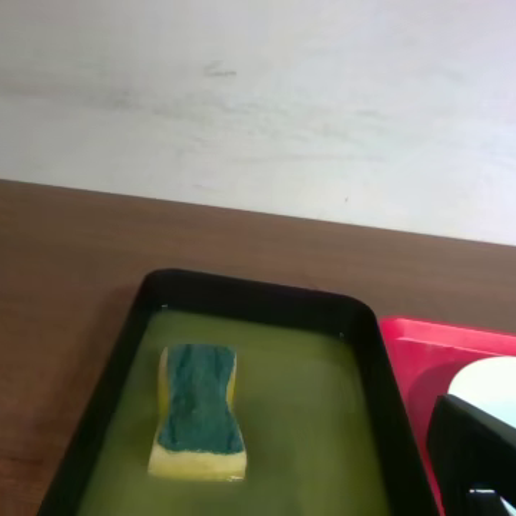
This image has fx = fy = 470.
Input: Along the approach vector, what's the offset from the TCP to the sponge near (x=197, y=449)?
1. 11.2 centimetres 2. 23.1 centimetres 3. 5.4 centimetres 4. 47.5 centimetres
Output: 1.
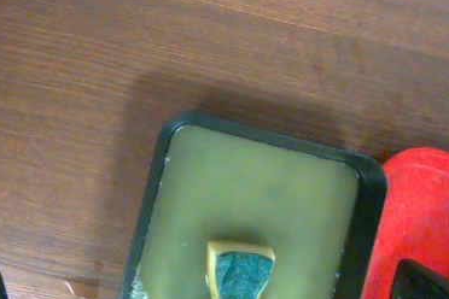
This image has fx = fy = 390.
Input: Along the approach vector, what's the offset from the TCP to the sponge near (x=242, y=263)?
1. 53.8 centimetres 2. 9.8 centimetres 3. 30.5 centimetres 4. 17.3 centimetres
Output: 4.
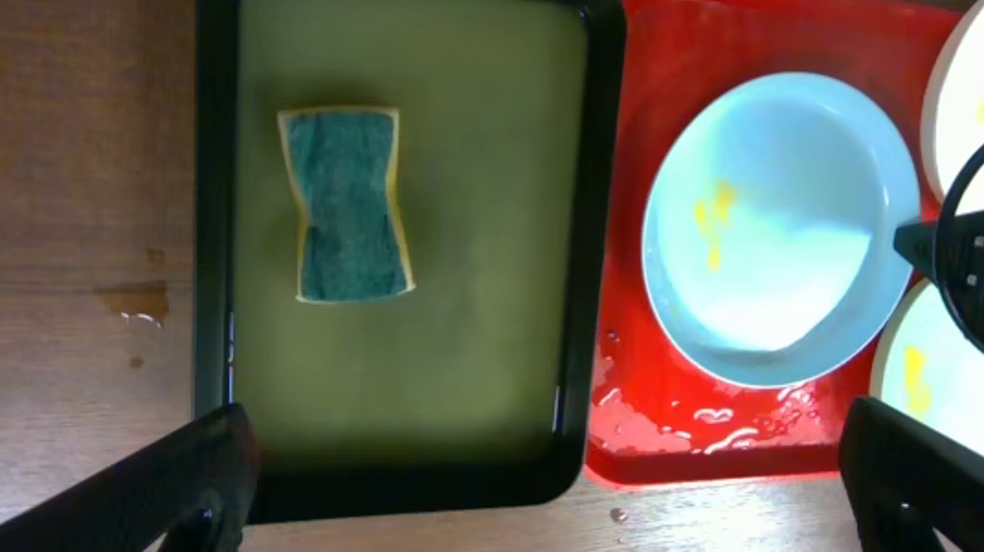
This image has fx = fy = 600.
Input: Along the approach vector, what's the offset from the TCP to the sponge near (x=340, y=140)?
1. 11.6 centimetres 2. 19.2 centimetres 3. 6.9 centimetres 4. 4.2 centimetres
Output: 2.
